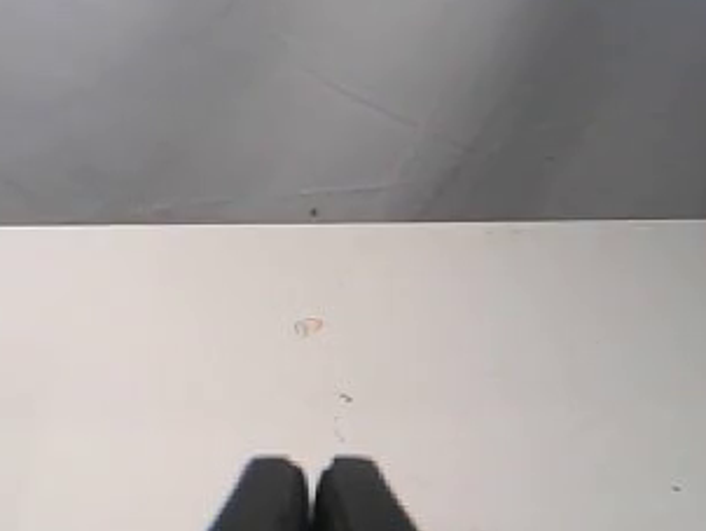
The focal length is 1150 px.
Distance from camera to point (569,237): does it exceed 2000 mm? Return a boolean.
false

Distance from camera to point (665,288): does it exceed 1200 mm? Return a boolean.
false

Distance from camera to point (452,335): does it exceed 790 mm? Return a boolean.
false

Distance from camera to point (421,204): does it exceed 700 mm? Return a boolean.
true

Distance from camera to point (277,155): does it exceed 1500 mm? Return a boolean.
false

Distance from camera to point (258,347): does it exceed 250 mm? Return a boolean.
true

